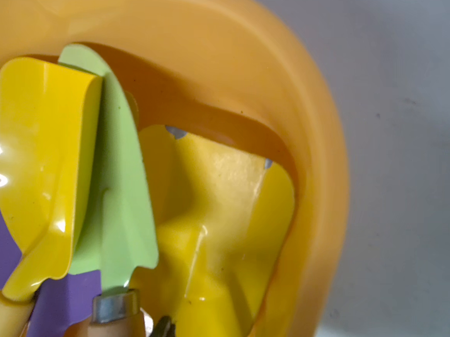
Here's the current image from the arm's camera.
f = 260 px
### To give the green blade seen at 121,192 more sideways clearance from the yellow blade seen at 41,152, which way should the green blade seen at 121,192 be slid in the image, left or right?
Right.

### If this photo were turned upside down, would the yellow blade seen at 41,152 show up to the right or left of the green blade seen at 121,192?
Right.

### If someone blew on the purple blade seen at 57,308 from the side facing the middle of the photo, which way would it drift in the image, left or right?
Left.

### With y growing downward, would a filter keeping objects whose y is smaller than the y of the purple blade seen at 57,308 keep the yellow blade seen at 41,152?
Yes.

